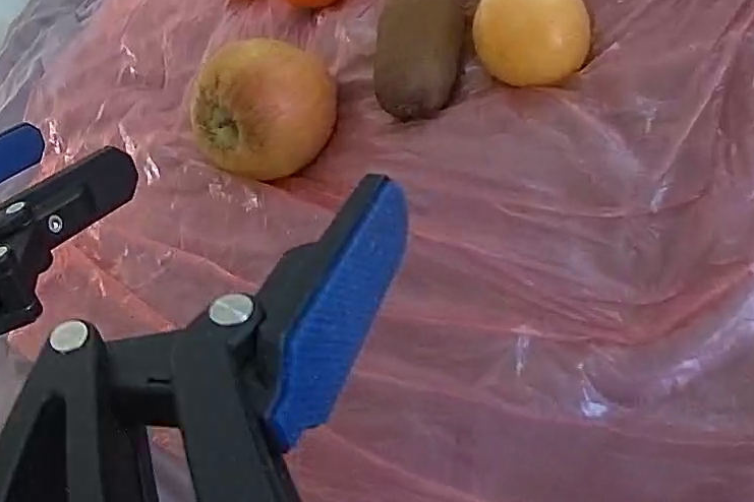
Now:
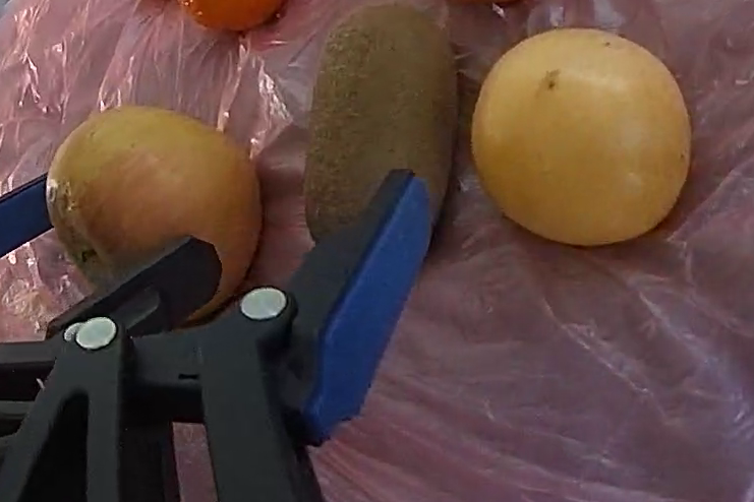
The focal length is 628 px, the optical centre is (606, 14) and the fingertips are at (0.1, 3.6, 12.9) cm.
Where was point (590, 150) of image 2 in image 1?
[536, 27]
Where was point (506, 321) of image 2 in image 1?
[491, 127]
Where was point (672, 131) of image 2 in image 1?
[581, 19]
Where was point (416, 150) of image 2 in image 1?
[442, 45]
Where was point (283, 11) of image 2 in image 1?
out of view
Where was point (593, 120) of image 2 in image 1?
[538, 12]
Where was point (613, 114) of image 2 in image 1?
[549, 9]
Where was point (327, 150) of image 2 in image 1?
[390, 55]
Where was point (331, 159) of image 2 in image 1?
[392, 59]
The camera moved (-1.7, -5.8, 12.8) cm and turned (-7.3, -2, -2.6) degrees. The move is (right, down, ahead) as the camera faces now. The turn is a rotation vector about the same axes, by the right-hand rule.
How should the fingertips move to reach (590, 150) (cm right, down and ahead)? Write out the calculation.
In image 1: (536, 27)
Lens distortion: small
With the camera's turn undone = (536, 27) rotated by (7.3, 2, 2.6) degrees = (559, -56)
Disparity in y = -56 − 150 = -206 px
Pixels from centre = -56 − 14 = -70 px
Depth = (focal length × move down − pixels from centre × move ahead) / disparity = (628 × (-5.8) − (-70) × 12.8) / (-206) = (-3642.4 − (-896)) / (-206) = -2746.4 / (-206) = 13.3 cm
Right of the camera = (x − centre x) × depth / focal length = (590 − 606) × 13.3 / 628 = -0.3 cm
Down from the camera = (y − centre y) × depth / focal length = (150 − 14) × 13.3 / 628 = 2.9 cm
Offset = (right, down, depth) − fingertips = (-0.3, 2.9, 13.3) − (0.1, 3.6, 12.9) = (-0.4, -0.7, 0.4) cm
Between the fingers? maybe
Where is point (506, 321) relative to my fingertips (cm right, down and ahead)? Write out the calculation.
In image 1: (491, 127)
Lens distortion: too large to triangulate
Depth by eye ≈ 13.2 cm
Right of the camera ≈ -2.3 cm
Down from the camera ≈ 7.1 cm
Offset = (right, down, depth) − fingertips = (-2.3, 7.1, 13.2) − (0.1, 3.6, 12.9) = (-2.4, 3.5, 0.3) cm
Between the fingers? no
